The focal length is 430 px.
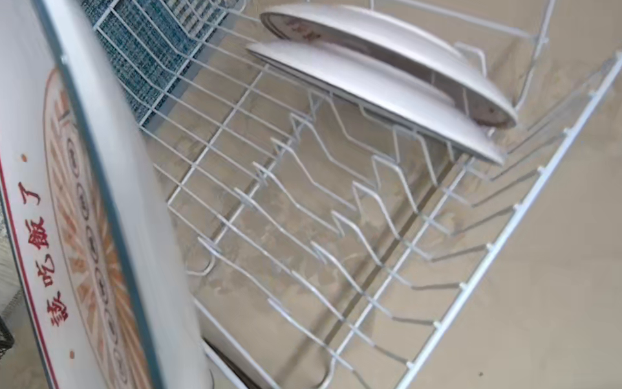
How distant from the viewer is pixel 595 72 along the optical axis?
41.8 cm

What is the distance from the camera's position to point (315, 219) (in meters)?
0.423

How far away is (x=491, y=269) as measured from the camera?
38.0 centimetres

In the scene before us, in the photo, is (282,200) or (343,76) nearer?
(343,76)

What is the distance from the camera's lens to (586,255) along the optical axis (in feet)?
1.212

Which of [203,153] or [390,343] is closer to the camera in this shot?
[390,343]

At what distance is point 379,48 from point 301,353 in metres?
0.242

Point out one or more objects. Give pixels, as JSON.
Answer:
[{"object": "round white sunburst-centred plate", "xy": [84, 206]}]

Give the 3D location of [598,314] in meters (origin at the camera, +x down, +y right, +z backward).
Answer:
(0.080, 0.195, -0.352)

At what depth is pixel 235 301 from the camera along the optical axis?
41.3cm

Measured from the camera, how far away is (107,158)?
5.6 centimetres

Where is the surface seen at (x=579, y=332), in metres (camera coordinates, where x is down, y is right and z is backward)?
(0.092, 0.182, -0.350)

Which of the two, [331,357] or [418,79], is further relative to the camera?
[331,357]

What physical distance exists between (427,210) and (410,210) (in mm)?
14

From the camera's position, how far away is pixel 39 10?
0.193 feet

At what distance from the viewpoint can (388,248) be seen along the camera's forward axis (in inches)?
15.85

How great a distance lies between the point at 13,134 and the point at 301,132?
0.337 meters

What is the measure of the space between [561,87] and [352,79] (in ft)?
0.829
